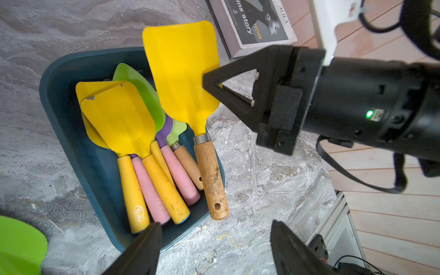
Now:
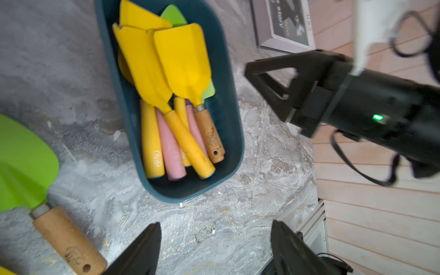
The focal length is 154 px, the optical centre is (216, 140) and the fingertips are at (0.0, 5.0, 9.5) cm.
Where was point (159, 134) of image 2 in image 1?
[139, 185]
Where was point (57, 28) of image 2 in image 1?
[26, 119]
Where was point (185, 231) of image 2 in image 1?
[184, 267]
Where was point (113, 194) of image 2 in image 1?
[103, 252]
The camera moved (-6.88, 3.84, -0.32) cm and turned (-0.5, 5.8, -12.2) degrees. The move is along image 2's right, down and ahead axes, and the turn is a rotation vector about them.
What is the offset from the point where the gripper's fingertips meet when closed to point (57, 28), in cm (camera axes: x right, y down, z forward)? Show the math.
In image 1: (26, 119)
Lens distortion: small
Without the rotation = (26, 119) rotated by (0.5, -5.8, 12.2) degrees = (-9, 67)
Parallax in x = -9 - 57 = -66 px
Pixels from centre = -9 - 216 = -225 px
Depth = (focal length * move right - pixels from centre * move ahead) / parallax = (154 * (-6.88) - (-225) * (-0.32)) / (-66) = (-1059.52 - 72) / (-66) = -1131.52 / (-66) = 17.1 cm
Right of the camera ≈ -17.6 cm
Down from the camera ≈ -11.7 cm
From the fingertips = (right, down, depth) - fingertips = (-17.6, -11.7, 17.1) - (0.0, 5.0, 9.5) = (-17.6, -16.7, 7.6) cm
Between the fingers? no
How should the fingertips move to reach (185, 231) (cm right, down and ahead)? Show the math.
In image 1: (184, 267)
Lens distortion: small
Without the rotation = (184, 267) rotated by (0.5, -5.8, 12.2) degrees = (141, 258)
Parallax in x = 141 - 185 = -44 px
Pixels from centre = 141 - 216 = -75 px
Depth = (focal length * move right - pixels from centre * move ahead) / parallax = (154 * (-6.88) - (-75) * (-0.32)) / (-44) = (-1059.52 - 24) / (-44) = -1083.52 / (-44) = 24.6 cm
Right of the camera ≈ -4.8 cm
Down from the camera ≈ 13.5 cm
From the fingertips = (right, down, depth) - fingertips = (-4.8, 13.5, 24.6) - (0.0, 5.0, 9.5) = (-4.8, 8.5, 15.1) cm
Between the fingers? no
